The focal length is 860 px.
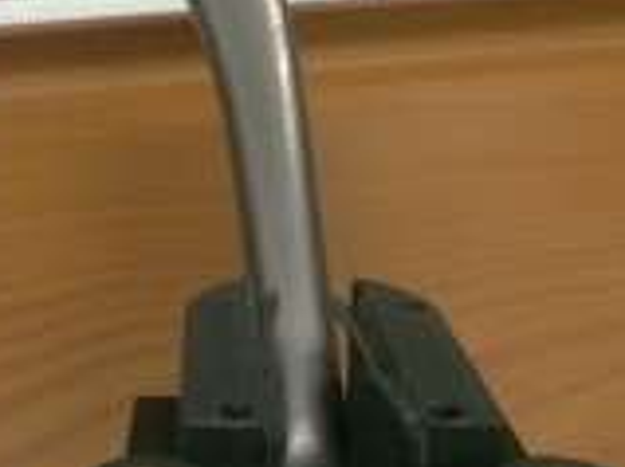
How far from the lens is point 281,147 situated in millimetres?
138

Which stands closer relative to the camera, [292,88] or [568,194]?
[292,88]

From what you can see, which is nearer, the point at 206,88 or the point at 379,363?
the point at 379,363

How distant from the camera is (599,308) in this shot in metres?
0.182

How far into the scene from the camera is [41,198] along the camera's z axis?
0.176 meters

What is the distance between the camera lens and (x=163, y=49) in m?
0.202

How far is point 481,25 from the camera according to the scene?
226 millimetres

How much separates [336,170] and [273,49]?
0.047 m

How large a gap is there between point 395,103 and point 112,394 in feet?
0.328

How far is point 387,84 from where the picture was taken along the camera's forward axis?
213mm

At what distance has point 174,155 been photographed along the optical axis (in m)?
0.189

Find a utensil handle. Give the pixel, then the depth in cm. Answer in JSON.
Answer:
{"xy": [261, 131], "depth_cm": 13.9}

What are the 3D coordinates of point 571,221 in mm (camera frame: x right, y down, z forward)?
(56, -2, 195)

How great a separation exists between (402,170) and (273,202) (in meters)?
0.071

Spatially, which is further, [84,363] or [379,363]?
[84,363]

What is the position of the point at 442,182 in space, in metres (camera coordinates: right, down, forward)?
(0.028, -0.011, 0.196)

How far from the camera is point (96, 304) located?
0.533 feet

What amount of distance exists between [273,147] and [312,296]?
2.9 cm
